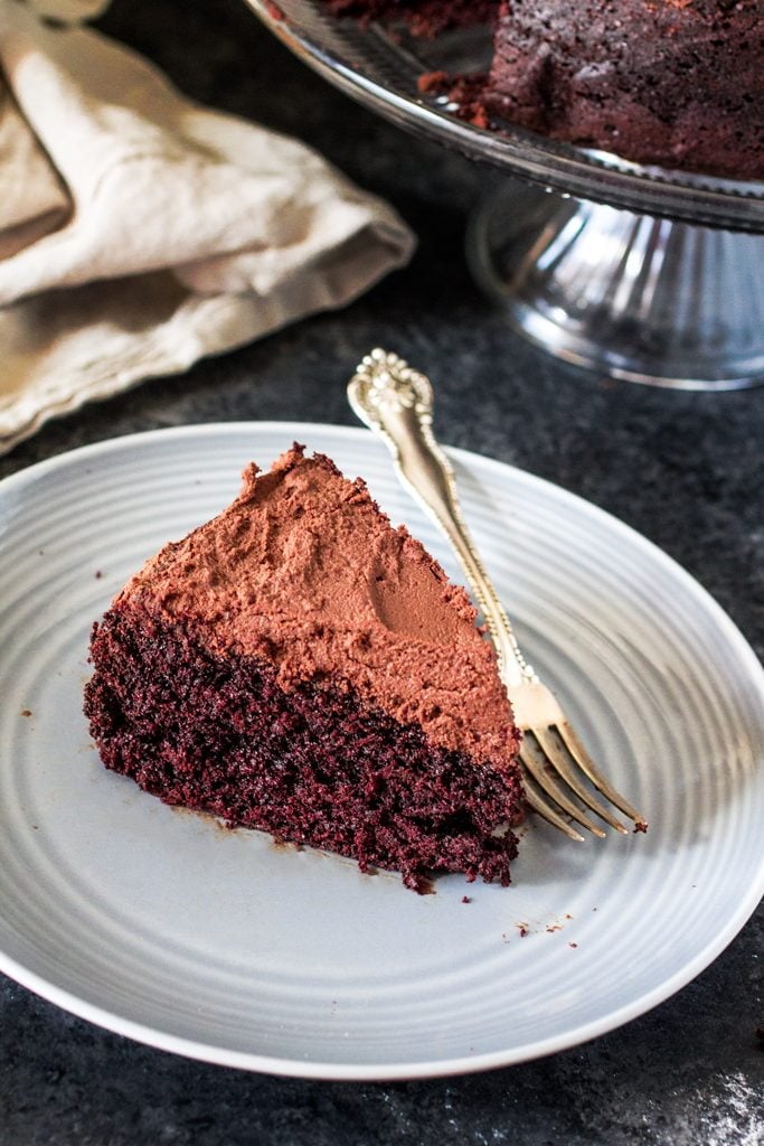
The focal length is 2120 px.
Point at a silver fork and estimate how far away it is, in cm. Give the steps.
Position in the image: (526, 693)
Edge pixels: (371, 351), (594, 833)
Apparent span = sqrt((594 - 371)**2 + (833 - 351)**2) = 531 px
Physical span ~ 14.9 cm
Distance = focal length * physical span / apparent span = 2120 * 14.9 / 531 = 59.5 cm
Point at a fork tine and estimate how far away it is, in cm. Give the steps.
Position in the image: (597, 775)
Edge pixels: (557, 725), (642, 829)
Apparent span = sqrt((642 - 557)**2 + (829 - 725)**2) = 134 px
Physical span ~ 3.5 cm
Distance = focal length * physical span / apparent span = 2120 * 3.5 / 134 = 55.4 cm
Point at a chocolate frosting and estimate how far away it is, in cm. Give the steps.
Position in the image: (335, 603)
Edge pixels: (200, 527), (510, 713)
Apparent span = sqrt((510 - 200)**2 + (713 - 527)**2) = 362 px
Physical span ~ 9.2 cm
Distance = focal length * physical span / apparent span = 2120 * 9.2 / 362 = 53.9 cm
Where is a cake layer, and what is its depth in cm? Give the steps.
Position in the image: (291, 755)
Edge pixels: (95, 673), (515, 848)
Apparent span = sqrt((515 - 95)**2 + (848 - 673)**2) = 455 px
Physical span ~ 11.6 cm
Distance = focal length * physical span / apparent span = 2120 * 11.6 / 455 = 54.0 cm
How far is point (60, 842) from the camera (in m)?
0.524
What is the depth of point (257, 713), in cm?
54.2
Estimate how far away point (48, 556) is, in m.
0.584
